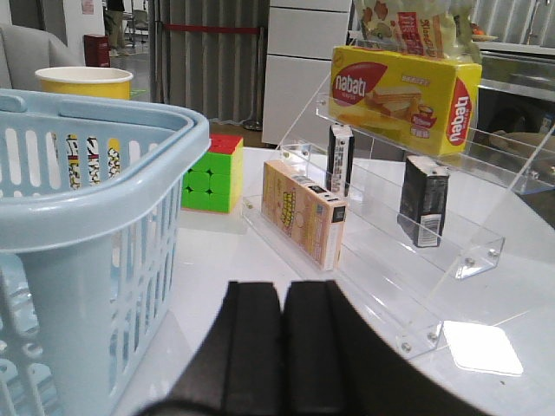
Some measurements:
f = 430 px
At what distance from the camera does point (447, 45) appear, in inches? ~18.0 in
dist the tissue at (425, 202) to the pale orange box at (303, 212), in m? ~0.153 m
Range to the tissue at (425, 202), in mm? ~384 mm
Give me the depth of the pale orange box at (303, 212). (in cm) ~49.9 cm
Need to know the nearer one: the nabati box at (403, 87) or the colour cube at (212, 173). the nabati box
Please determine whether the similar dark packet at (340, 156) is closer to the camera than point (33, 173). no
